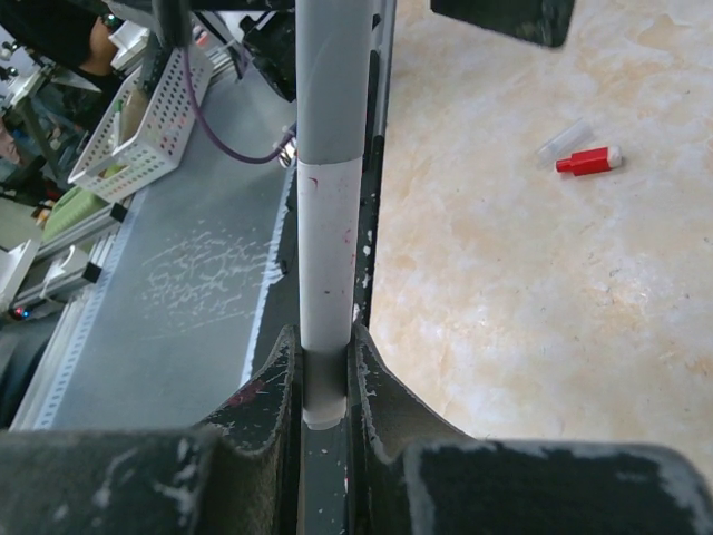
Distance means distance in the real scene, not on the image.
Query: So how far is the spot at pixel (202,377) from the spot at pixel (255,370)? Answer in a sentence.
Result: The distance separating the spot at pixel (202,377) and the spot at pixel (255,370) is roughly 7.5cm.
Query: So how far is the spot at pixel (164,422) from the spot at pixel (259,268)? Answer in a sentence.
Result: The distance separating the spot at pixel (164,422) and the spot at pixel (259,268) is roughly 18.0cm.
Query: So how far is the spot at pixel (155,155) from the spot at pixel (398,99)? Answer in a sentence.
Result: The distance separating the spot at pixel (155,155) and the spot at pixel (398,99) is roughly 43.6cm.
